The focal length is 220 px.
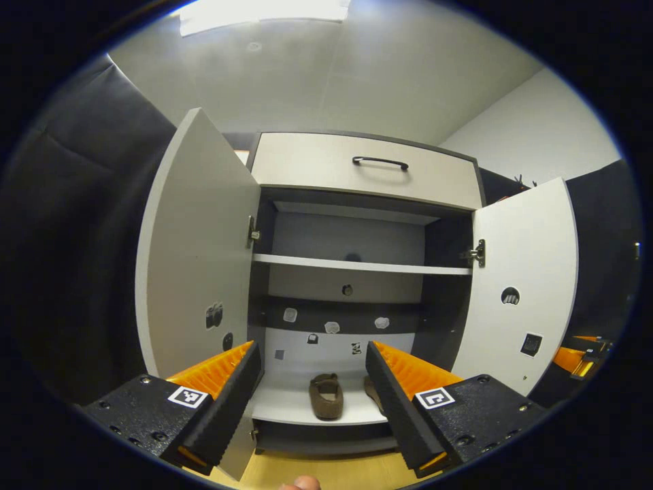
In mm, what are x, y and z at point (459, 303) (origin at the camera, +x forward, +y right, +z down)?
(460, 340, 166)

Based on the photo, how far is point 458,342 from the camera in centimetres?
41.0

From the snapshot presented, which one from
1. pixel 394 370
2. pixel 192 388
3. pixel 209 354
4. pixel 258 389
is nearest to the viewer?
pixel 192 388

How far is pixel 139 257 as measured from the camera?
120mm

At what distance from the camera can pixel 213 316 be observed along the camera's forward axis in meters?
0.24

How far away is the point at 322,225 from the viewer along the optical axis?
0.68 metres

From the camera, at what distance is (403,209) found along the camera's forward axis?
0.47 metres

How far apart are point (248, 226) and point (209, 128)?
8.44 inches

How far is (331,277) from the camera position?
0.64 m

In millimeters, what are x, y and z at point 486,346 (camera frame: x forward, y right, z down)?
(297, 321, 222)

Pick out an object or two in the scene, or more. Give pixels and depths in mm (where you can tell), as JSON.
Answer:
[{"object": "white shelf", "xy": [356, 265], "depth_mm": 413}, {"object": "brown shoe", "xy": [326, 395]}, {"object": "shoe cabinet", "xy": [356, 170], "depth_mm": 403}]

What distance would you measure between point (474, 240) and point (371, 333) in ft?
1.43

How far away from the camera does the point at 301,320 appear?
629 millimetres

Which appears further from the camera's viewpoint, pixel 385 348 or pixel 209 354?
pixel 209 354

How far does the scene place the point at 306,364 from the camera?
61.9 cm

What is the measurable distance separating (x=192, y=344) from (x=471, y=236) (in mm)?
582

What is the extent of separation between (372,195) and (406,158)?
0.13 m

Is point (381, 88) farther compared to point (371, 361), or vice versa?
point (381, 88)
